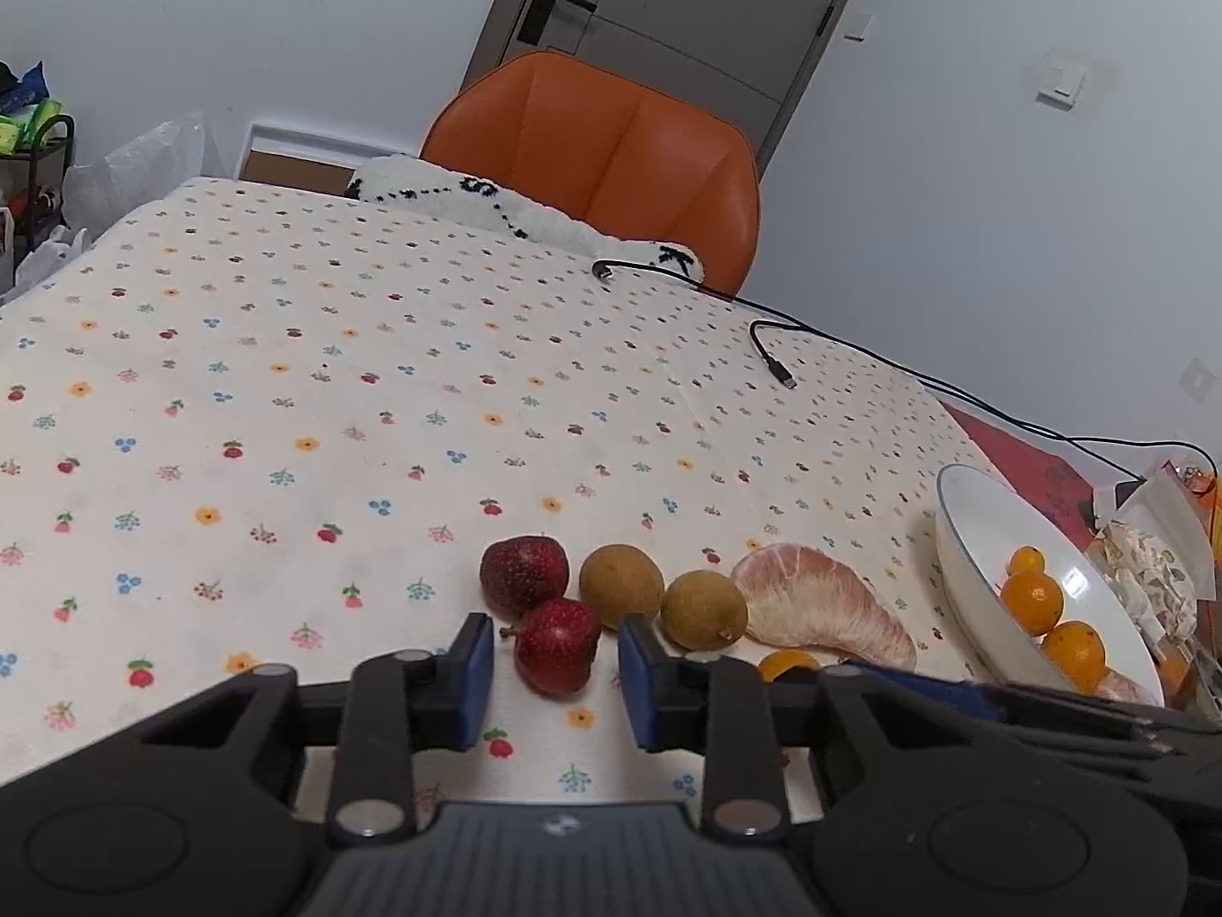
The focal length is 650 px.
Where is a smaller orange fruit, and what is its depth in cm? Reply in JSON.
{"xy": [1077, 650], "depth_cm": 23.1}
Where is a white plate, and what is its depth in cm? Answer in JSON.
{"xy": [986, 521], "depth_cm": 33.8}
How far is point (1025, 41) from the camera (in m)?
0.818
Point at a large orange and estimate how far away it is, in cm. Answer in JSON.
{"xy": [1033, 599], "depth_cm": 25.9}
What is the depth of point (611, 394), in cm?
30.8
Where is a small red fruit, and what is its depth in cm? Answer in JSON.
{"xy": [524, 572], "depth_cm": 17.0}
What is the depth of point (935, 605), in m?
0.276
